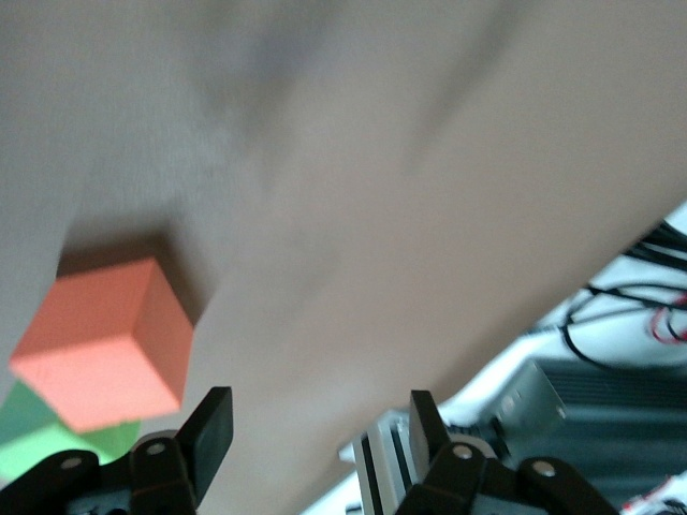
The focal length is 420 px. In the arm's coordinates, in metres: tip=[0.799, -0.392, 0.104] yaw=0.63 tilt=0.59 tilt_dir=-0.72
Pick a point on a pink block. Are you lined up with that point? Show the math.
Pink block: pixel (103, 351)
Going straight down, the gripper lands at: (301, 254)
Offset right in the picture ≈ -0.095 m
Offset up in the picture ≈ 0.002 m
Picture right, in the arm's axes = (cos(yaw), sin(yaw)) = (cos(0.63), sin(0.63)) = (0.808, 0.589)
Picture up, in the arm's axes = (-sin(yaw), cos(yaw)) = (-0.589, 0.808)
Move = offset right × picture right + offset up × picture up = -0.095 × (0.808, 0.589) + 0.002 × (-0.589, 0.808) = (-0.078, -0.054) m
Goal = tip + move = (0.799, -0.392) + (-0.078, -0.054) = (0.721, -0.446) m
Distance to move = √((-0.078)² + (-0.054)²) = 0.095 m
Lined up (within 0.02 m)? 0.095 ≥ 0.02, so no
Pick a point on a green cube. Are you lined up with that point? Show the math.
Green cube: pixel (34, 433)
Going straight down, the gripper lands at: (301, 254)
Offset right in the picture ≈ -0.156 m
Offset up in the picture ≈ -0.062 m
Picture right, in the arm's axes = (cos(yaw), sin(yaw)) = (cos(0.63), sin(0.63)) = (0.808, 0.589)
Picture up, in the arm's axes = (-sin(yaw), cos(yaw)) = (-0.589, 0.808)
Move = offset right × picture right + offset up × picture up = -0.156 × (0.808, 0.589) + (-0.062) × (-0.589, 0.808) = (-0.090, -0.142) m
Goal = tip + move = (0.799, -0.392) + (-0.090, -0.142) = (0.709, -0.534) m
Distance to move = √((-0.090)² + (-0.142)²) = 0.168 m
Lined up (within 0.02 m)? 0.168 ≥ 0.02, so no
